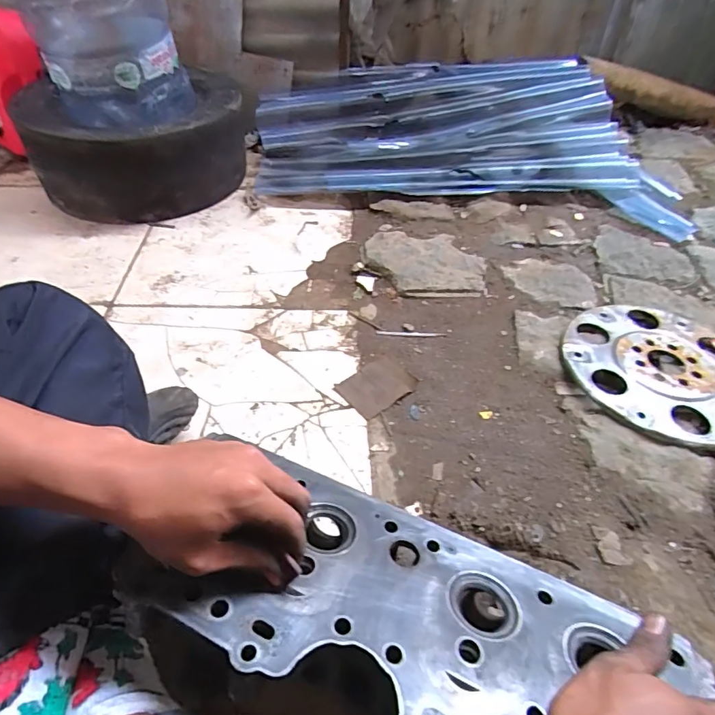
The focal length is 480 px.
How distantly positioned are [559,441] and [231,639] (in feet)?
1.487

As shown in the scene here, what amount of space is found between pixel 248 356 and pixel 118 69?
0.583m

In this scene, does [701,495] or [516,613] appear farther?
[701,495]

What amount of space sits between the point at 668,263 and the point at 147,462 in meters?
0.893

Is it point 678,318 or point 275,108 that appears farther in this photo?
point 275,108

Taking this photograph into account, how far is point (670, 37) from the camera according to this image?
119.2 cm

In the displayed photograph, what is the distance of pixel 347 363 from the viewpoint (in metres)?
0.695

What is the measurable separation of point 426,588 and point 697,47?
4.964ft

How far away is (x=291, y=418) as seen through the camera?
0.621 m

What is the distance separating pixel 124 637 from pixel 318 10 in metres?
1.228

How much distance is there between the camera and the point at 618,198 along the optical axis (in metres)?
0.968

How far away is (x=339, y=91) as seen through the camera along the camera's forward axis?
1134mm

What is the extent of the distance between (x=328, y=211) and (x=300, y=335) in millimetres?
384

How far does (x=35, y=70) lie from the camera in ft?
3.155

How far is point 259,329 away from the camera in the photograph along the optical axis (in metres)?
0.736

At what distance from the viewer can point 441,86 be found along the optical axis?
3.680 feet

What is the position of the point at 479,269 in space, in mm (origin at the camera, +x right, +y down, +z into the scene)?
(213, -154, 833)

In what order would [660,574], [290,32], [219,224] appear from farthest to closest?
1. [290,32]
2. [219,224]
3. [660,574]

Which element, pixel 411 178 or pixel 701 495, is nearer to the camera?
pixel 701 495

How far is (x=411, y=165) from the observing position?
104.8 centimetres

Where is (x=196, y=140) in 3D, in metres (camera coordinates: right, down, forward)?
(-0.304, -0.408, 0.871)

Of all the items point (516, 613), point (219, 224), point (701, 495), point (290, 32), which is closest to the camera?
point (516, 613)

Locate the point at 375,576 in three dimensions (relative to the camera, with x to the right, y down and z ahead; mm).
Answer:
(13, 162, 358)
